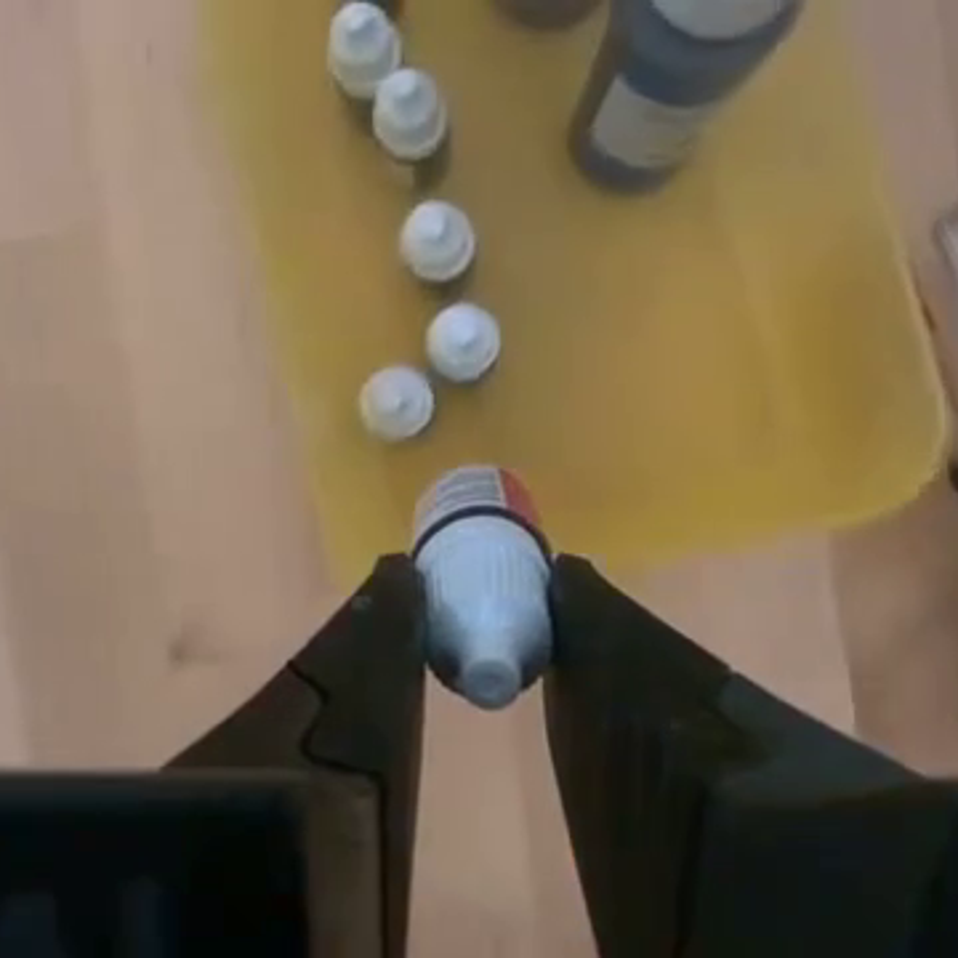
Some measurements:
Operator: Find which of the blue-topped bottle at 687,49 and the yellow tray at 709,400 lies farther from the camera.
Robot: the yellow tray
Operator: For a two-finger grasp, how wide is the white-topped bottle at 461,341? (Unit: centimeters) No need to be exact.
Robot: 2 centimeters
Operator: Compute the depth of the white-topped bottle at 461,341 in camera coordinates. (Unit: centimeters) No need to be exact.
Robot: 22 centimeters
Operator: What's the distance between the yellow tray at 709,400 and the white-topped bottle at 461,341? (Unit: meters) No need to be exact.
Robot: 0.08 meters
